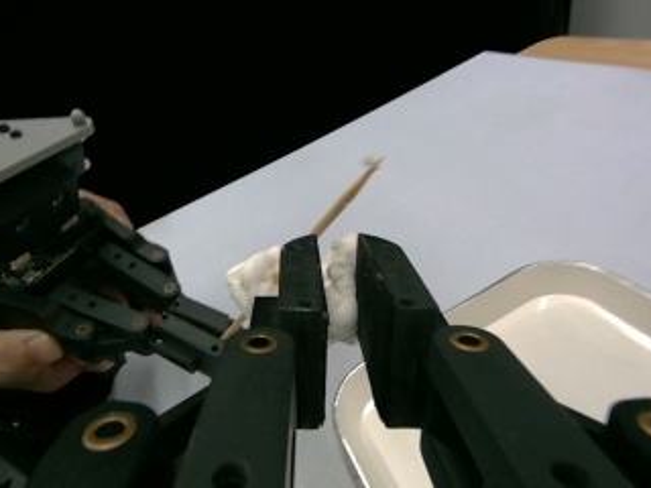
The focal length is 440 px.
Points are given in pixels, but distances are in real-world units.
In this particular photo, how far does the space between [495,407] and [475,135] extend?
390mm

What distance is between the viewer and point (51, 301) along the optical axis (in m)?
0.202

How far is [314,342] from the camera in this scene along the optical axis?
0.078 m

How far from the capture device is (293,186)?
1.495 feet

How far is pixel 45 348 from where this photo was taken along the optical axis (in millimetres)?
204

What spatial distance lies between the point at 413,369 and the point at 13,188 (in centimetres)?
19.2

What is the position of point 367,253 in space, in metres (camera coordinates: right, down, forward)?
(0.009, 0.002, 0.096)

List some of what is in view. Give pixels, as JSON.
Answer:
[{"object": "marshmallow", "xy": [249, 279]}]

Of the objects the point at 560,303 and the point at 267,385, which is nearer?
the point at 267,385

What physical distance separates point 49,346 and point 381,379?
0.618 feet

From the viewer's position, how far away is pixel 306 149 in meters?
0.522

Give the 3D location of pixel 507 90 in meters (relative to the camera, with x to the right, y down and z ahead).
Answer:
(0.186, -0.158, 0.462)

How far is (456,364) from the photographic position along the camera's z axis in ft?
0.210

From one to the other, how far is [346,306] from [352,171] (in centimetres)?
34.8

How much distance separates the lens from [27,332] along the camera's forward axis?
207 mm

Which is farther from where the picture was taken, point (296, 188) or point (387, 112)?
point (387, 112)

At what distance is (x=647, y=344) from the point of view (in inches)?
7.85

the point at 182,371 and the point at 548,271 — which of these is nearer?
the point at 548,271
